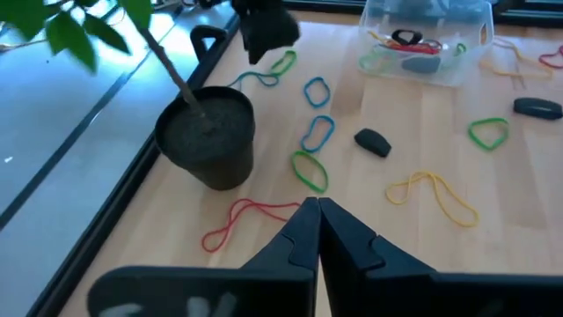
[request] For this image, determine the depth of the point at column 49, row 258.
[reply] 117.3 cm
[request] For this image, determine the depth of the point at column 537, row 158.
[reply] 38.5 cm
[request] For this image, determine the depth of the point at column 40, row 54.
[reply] 221.4 cm
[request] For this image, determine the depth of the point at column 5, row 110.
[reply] 186.4 cm
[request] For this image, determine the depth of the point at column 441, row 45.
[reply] 52.7 cm
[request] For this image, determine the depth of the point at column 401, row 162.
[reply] 39.9 cm
